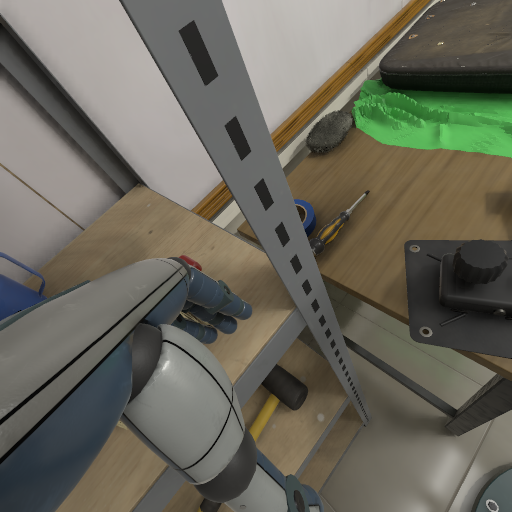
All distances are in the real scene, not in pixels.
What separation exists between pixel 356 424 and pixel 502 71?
99.6 centimetres

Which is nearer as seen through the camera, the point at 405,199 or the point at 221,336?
the point at 221,336

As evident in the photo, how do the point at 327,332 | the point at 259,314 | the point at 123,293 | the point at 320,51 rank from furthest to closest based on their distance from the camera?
1. the point at 320,51
2. the point at 327,332
3. the point at 259,314
4. the point at 123,293

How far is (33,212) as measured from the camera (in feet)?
1.56

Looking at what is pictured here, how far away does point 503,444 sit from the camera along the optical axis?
805 millimetres

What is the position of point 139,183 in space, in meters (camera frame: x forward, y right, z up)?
(0.548, -0.235, 0.146)

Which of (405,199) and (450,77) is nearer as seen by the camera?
(405,199)

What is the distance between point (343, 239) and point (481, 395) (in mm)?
390

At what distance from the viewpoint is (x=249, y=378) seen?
24.8cm

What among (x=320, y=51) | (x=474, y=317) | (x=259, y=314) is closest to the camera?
(x=259, y=314)

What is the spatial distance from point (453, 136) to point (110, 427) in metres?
0.76

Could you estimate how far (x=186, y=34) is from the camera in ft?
0.34

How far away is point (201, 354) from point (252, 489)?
47 millimetres

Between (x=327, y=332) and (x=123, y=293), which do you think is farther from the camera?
(x=327, y=332)

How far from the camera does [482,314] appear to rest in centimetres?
37.5

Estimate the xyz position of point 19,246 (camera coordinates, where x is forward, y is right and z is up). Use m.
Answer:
(0.480, -0.418, 0.017)

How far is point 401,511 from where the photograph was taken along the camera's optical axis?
80.2 centimetres

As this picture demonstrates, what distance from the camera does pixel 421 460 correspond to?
0.85 m

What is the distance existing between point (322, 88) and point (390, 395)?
1.05 meters

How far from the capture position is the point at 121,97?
495mm

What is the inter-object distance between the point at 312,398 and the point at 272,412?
9.1cm

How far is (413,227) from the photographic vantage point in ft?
1.63

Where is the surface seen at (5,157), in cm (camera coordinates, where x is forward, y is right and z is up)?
(42.5, -39.1, 15.4)
